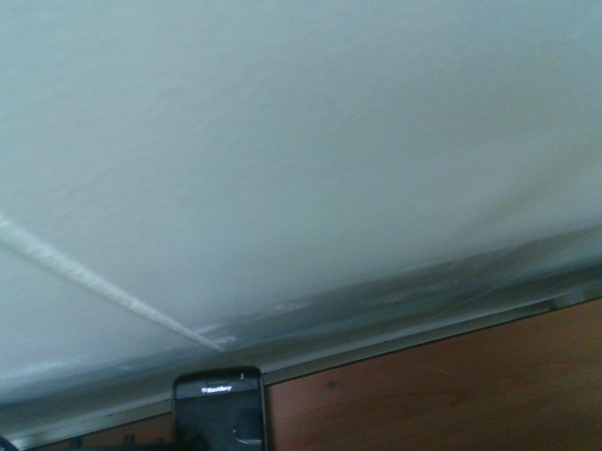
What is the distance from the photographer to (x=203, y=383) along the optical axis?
0.374 meters

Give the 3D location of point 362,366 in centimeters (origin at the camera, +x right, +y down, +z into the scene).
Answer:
(4.2, 10.1, 39.4)

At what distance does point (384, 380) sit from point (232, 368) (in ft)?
0.339

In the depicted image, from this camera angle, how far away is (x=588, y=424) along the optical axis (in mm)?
388

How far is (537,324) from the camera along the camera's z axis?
0.406 m

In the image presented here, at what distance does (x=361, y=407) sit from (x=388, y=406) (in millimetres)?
18

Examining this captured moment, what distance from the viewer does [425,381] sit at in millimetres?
392

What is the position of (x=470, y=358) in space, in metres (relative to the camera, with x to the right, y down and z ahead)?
(0.117, 0.096, 0.398)

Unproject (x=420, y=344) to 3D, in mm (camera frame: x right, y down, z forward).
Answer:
(84, 88, 404)

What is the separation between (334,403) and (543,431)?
0.462 ft

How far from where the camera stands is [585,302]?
41.5 cm

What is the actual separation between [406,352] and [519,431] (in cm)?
8.9

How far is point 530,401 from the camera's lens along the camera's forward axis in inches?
15.40

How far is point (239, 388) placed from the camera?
0.373 meters

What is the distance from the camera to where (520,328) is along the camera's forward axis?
0.405m

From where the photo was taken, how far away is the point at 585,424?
1.273 feet

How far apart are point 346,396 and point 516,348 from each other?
124 mm

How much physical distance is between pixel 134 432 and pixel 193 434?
4.3 cm
